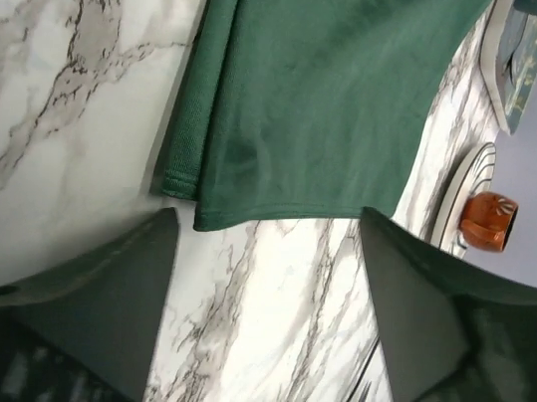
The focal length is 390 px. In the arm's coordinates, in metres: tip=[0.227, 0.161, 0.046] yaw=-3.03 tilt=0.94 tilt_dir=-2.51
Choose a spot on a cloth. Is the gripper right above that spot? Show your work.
Cloth: at (335, 24)
Where the gripper would land: (229, 198)
Gap right in the picture ≈ 0.086 m
Gap up in the picture ≈ 0.060 m
Picture right, in the arm's axes = (cos(yaw), sin(yaw)) = (cos(-3.03), sin(-3.03)) = (-0.994, -0.111)
Picture up, in the arm's axes = (-sin(yaw), cos(yaw)) = (0.111, -0.994)
Move = gap right * picture right + gap up * picture up = 0.086 * (-0.994, -0.111) + 0.060 * (0.111, -0.994) = (-0.079, -0.069) m
Target = tip + move = (0.227, 0.161) + (-0.079, -0.069) = (0.148, 0.092) m
Distance to move = sqrt((-0.079)^2 + (-0.069)^2) = 0.105 m
Lined up (within 0.02 m)? 0.105 >= 0.02, so no
